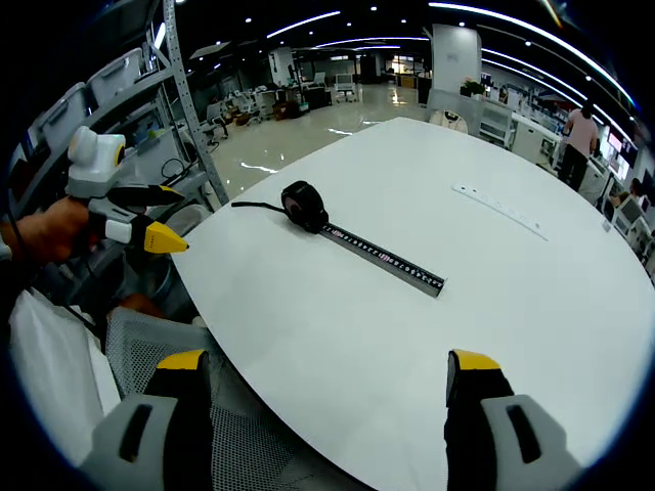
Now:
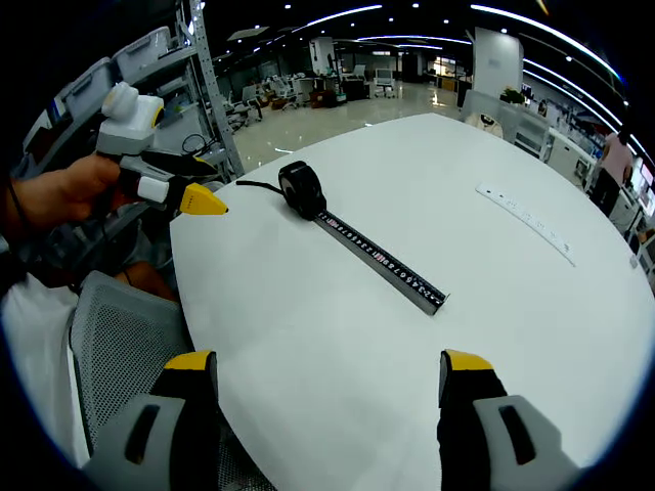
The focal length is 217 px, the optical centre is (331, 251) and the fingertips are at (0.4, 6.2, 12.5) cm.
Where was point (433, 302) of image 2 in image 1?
[436, 286]
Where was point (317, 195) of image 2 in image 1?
[321, 211]
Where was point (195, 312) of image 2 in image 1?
[218, 331]
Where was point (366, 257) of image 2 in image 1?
[373, 258]
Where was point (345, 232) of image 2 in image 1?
[351, 240]
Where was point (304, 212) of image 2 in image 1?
[310, 227]
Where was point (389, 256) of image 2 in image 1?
[393, 255]
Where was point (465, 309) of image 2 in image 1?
[462, 290]
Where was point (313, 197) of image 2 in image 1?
[318, 213]
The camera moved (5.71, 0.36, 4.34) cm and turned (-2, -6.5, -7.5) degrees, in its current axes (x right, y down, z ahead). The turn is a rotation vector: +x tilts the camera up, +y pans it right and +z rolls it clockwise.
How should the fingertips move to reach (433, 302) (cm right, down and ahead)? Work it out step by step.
Match in image 1: (436, 286)
Lens distortion: small
With the camera's turn undone = (436, 286) rotated by (2, 6.5, 7.5) degrees = (462, 296)
Shift in x = 462 - 433 = 29 px
Pixels from centre = 462 - 331 = 131 px
Depth = (focal length × move right - pixels from centre × move ahead) / shift = (217 × 5.71 - 131 × 4.34) / 29 = (1239.07 - 568.54) / 29 = 670.53 / 29 = 23.1 cm
Right of the camera ≈ 12.0 cm
Down from the camera ≈ 6.0 cm
From the fingertips = (right, down, depth) - fingertips = (12.0, 6.0, 23.1) - (0.4, 6.2, 12.5) = (11.6, -0.2, 10.6) cm
Between the fingers? no
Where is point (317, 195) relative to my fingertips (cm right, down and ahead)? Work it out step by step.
Match in image 1: (321, 211)
Lens distortion: small
With the camera's turn undone = (321, 211) rotated by (2, 6.5, 7.5) degrees = (351, 204)
Shift in x = 351 - 317 = 34 px
Pixels from centre = 351 - 331 = 20 px
Depth = (focal length × move right - pixels from centre × move ahead) / shift = (217 × 5.71 - 20 × 4.34) / 34 = (1239.07 - 86.8) / 34 = 1152.27 / 34 = 33.9 cm
Right of the camera ≈ -2.2 cm
Down from the camera ≈ -8.9 cm
From the fingertips = (right, down, depth) - fingertips = (-2.2, -8.9, 33.9) - (0.4, 6.2, 12.5) = (-2.6, -15.1, 21.4) cm
Between the fingers? no
